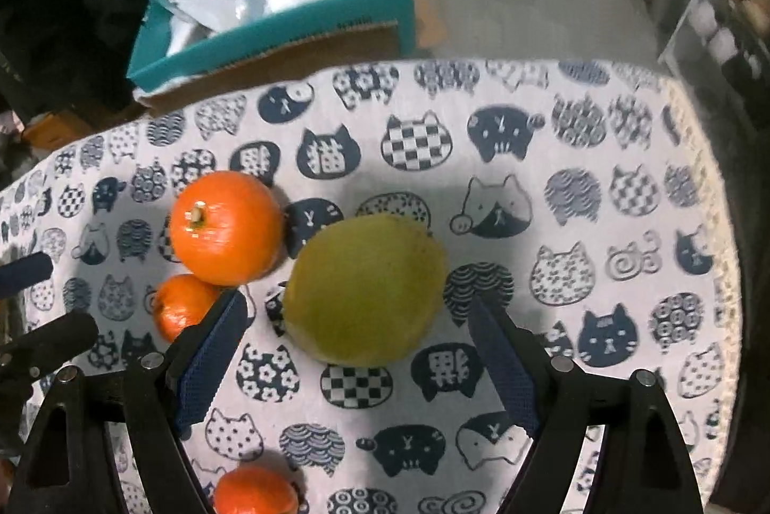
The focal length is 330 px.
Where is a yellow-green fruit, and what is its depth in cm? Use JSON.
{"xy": [365, 286], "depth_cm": 12.1}
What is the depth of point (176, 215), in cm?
15.5
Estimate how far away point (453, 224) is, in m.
0.179
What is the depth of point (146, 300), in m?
0.197
